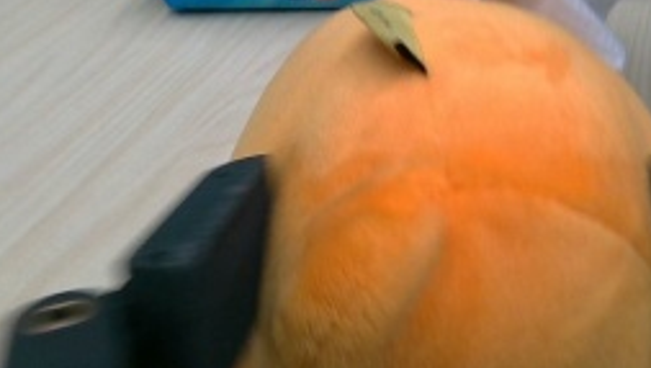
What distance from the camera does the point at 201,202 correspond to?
0.08m

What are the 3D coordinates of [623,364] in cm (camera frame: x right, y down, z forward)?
(4.1, 2.5, 7.3)

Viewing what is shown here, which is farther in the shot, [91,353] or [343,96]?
[343,96]

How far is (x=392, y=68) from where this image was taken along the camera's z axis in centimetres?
8.7

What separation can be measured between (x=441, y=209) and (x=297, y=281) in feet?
0.07

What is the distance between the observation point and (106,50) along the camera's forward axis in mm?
322

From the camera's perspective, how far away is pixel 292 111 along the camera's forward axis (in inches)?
3.80

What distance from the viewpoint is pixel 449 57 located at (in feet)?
0.28

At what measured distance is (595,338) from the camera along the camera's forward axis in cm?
7.2

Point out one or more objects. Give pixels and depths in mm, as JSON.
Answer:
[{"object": "toy", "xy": [461, 261], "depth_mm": 74}]

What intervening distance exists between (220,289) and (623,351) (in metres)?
0.06

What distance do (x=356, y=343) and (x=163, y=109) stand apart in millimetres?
228

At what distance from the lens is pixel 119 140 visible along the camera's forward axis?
27.0cm

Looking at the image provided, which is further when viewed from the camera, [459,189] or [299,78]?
[299,78]

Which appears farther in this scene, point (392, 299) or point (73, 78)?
point (73, 78)

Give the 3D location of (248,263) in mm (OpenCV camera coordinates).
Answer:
(-10, 11, 82)

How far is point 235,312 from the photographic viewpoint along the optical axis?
79 millimetres
